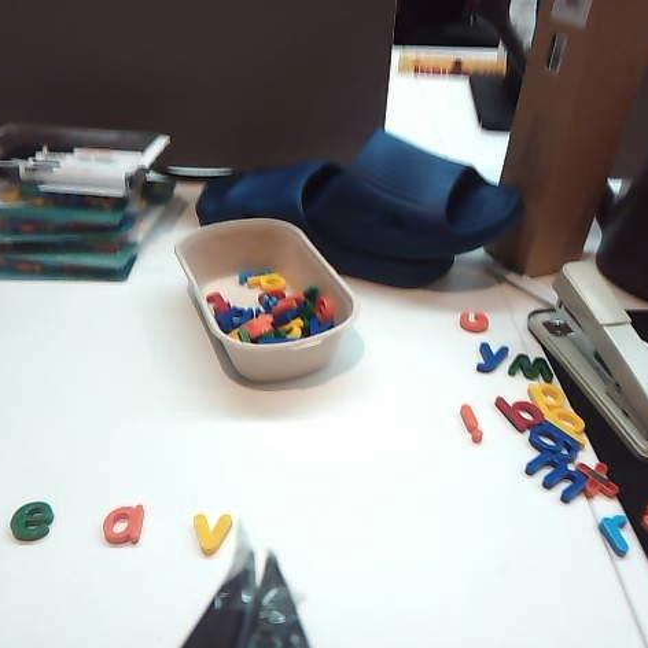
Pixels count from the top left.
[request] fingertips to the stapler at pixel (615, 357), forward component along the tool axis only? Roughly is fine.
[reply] roughly 30cm
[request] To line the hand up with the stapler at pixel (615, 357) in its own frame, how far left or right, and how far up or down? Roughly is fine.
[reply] right 21cm; down 16cm
